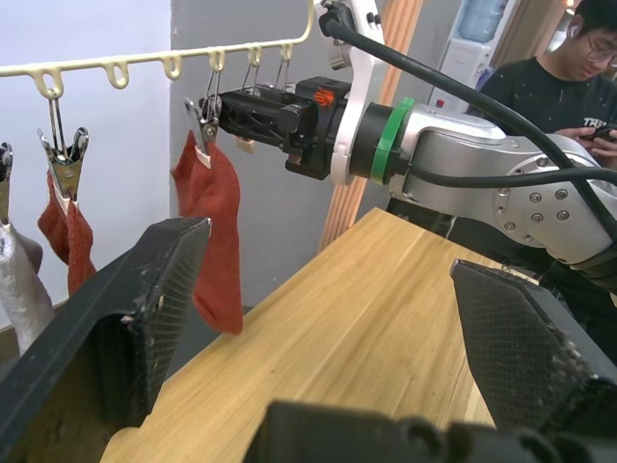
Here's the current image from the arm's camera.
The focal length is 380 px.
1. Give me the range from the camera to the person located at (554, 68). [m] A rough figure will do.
0.94 m
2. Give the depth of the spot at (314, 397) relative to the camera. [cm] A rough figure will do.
35 cm
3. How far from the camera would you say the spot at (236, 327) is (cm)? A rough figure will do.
37 cm
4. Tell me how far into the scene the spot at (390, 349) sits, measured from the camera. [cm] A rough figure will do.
40 cm
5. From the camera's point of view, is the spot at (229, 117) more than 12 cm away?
yes
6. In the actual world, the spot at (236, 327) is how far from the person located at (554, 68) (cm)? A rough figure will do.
102 cm
